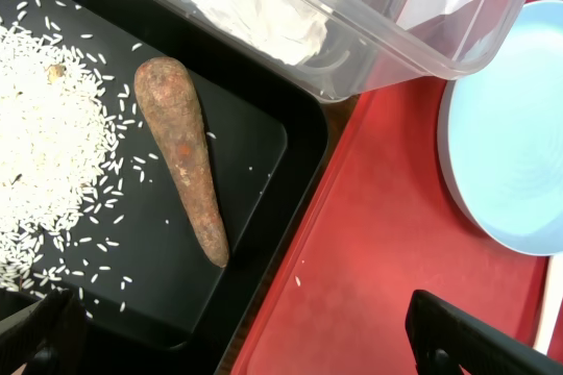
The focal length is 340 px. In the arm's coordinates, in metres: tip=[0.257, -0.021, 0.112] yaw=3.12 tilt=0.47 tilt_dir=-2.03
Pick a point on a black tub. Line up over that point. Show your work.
Black tub: at (165, 338)
Where the gripper would land: (204, 239)
Offset right in the image: about -0.024 m
Offset up in the image: about -0.066 m
Image right, in the arm's axes = (cos(yaw), sin(yaw)) = (cos(3.12), sin(3.12)) = (-1.000, 0.022)
Image up, in the arm's axes = (-sin(yaw), cos(yaw)) = (-0.022, -1.000)
Move = offset right * image right + offset up * image up = -0.024 * (-1.000, 0.022) + (-0.066) * (-0.022, -1.000) = (0.025, 0.065) m
Target = tip + move = (0.257, -0.021) + (0.025, 0.065) = (0.282, 0.044) m
Length of the move = sqrt(0.025^2 + 0.065^2) = 0.070 m
Lined up before the move (within 0.02 m)? 0.070 >= 0.02, so no
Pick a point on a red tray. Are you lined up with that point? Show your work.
Red tray: at (387, 243)
Where the gripper would land: (204, 239)
Offset right in the image: about 0.133 m
Offset up in the image: about -0.009 m
Image right, in the arm's axes = (cos(yaw), sin(yaw)) = (cos(3.12), sin(3.12)) = (-1.000, 0.022)
Image up, in the arm's axes = (-sin(yaw), cos(yaw)) = (-0.022, -1.000)
Move = offset right * image right + offset up * image up = 0.133 * (-1.000, 0.022) + (-0.009) * (-0.022, -1.000) = (-0.133, 0.012) m
Target = tip + move = (0.257, -0.021) + (-0.133, 0.012) = (0.124, -0.009) m
Length of the move = sqrt((-0.133)^2 + 0.012^2) = 0.134 m
Lined up (within 0.02 m)? 0.134 >= 0.02, so no
